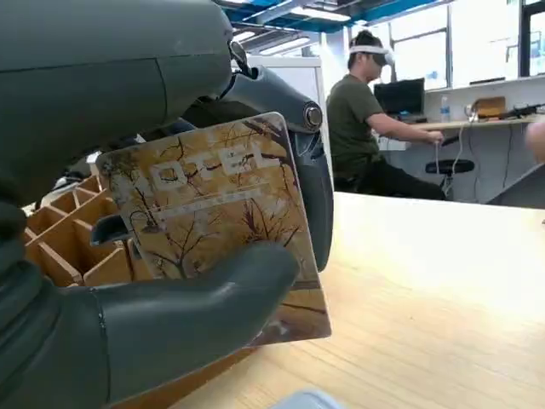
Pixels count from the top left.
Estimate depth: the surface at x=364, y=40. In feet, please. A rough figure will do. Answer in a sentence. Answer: I'd say 6ft.
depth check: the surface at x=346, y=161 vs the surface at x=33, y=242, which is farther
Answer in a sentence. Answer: I think the surface at x=346, y=161.
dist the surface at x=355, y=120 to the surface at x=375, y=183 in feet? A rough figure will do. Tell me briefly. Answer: Approximately 1ft.
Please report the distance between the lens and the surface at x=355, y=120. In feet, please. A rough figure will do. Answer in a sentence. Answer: It's roughly 6ft from the lens.
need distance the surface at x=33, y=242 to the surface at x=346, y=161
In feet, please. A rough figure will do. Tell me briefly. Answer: Close to 5ft.
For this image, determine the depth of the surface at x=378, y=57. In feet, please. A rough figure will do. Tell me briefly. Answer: Maybe 6ft.
